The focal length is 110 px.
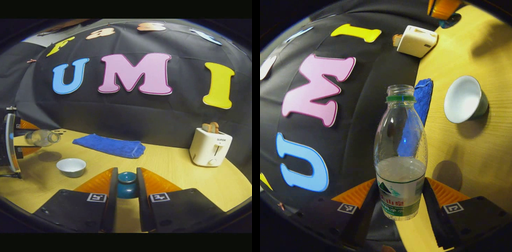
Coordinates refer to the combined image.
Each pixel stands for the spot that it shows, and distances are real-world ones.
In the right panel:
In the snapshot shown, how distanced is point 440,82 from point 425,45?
345 millimetres

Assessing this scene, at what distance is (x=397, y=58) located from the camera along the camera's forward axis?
547 mm

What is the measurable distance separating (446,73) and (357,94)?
1.253 ft

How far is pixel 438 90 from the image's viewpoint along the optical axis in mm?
301

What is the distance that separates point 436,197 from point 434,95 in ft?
1.078

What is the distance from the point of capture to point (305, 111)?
1.415 feet

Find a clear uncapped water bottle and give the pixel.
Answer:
(399,139)

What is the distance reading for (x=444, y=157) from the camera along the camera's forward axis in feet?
0.616

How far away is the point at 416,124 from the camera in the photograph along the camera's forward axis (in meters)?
0.104

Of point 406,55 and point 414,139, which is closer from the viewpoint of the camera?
point 414,139

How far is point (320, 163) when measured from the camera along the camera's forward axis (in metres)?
0.456

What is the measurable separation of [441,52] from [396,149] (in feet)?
1.592

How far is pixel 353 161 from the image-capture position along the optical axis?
0.514 metres

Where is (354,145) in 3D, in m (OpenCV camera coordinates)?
(-0.150, 0.103, 0.510)

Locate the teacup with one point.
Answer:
[463,100]

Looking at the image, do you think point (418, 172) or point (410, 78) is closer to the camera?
point (418, 172)

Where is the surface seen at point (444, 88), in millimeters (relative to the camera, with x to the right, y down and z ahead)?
(157, -120, 268)

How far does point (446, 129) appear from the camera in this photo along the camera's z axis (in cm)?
21.2
